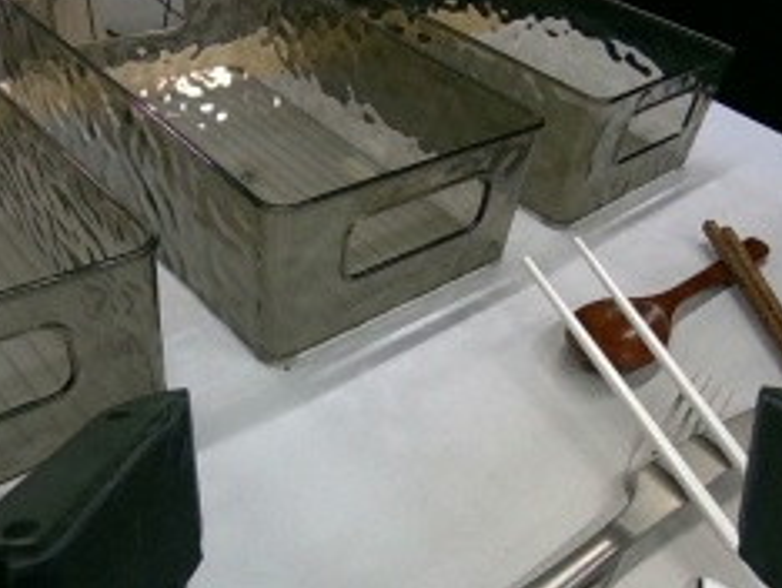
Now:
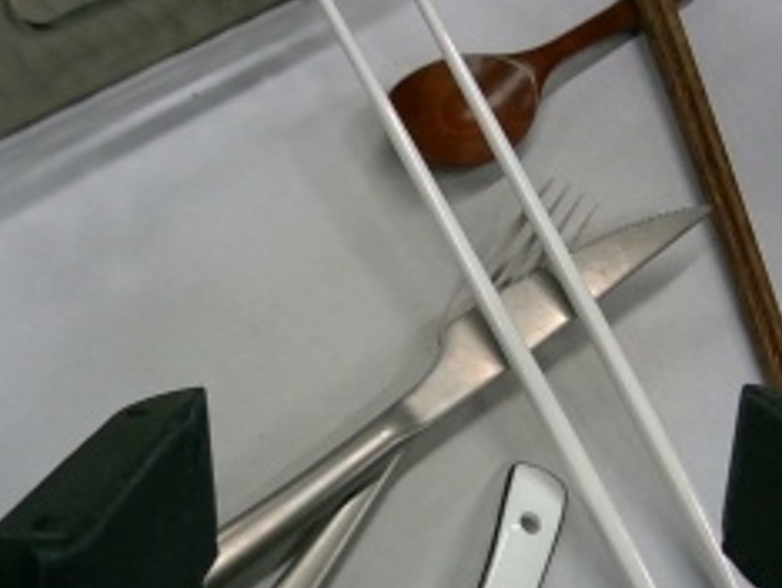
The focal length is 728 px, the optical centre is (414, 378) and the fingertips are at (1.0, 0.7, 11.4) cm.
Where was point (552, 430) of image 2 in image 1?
[727, 550]
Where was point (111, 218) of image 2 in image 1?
[383, 401]
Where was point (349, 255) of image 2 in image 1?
[550, 429]
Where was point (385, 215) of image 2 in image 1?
[571, 403]
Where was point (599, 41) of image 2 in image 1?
[705, 289]
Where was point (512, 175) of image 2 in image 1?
[669, 367]
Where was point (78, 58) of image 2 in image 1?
[365, 298]
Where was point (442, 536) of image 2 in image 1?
out of view
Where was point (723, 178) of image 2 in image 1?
out of view
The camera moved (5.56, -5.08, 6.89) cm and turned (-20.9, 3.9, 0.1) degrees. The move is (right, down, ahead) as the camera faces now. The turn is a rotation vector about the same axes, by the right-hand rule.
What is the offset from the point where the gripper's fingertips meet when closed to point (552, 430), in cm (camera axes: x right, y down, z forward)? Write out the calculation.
Same point in image 1: (727, 550)
Lens distortion: small
Without the rotation = (727, 550) rotated by (20.9, -3.9, -0.1) degrees = (665, 279)
Shift in y = 279 - 430 = -151 px
Pixels from centre = 279 - 378 = -99 px
Depth = (focal length × move down - pixels from centre × move ahead) / shift = (728 × (-5.08) - (-99) × 6.89) / (-151) = (-3698.24 - (-682.11)) / (-151) = -3016.13 / (-151) = 20.0 cm
Right of the camera = (x - centre x) × depth / focal length = (552 - 414) × 20.0 / 728 = 3.8 cm
Down from the camera = (y - centre y) × depth / focal length = (430 - 378) × 20.0 / 728 = 1.4 cm
Offset = (right, down, depth) - fingertips = (3.8, 1.4, 20.0) - (1.0, 0.7, 11.4) = (2.8, 0.7, 8.6) cm
Is that point where the fingertips would close? no
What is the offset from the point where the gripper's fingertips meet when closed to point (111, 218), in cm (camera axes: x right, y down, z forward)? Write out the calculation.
Same point in image 1: (383, 401)
Lens distortion: small
Without the rotation = (383, 401) rotated by (20.9, -3.9, -0.1) degrees = (329, 125)
Shift in x = 329 - 111 = 218 px
Pixels from centre = 329 - 414 = -85 px
Depth = (focal length × move right - pixels from centre × move ahead) / shift = (728 × 5.56 - (-85) × 6.89) / 218 = (4047.68 - (-585.65)) / 218 = 4633.33 / 218 = 21.3 cm
Right of the camera = (x - centre x) × depth / focal length = (111 - 414) × 21.3 / 728 = -8.9 cm
Down from the camera = (y - centre y) × depth / focal length = (218 - 378) × 21.3 / 728 = -4.7 cm
Offset = (right, down, depth) - fingertips = (-8.9, -4.7, 21.3) - (1.0, 0.7, 11.4) = (-9.9, -5.4, 9.9) cm
Is that point where the fingertips would close? no
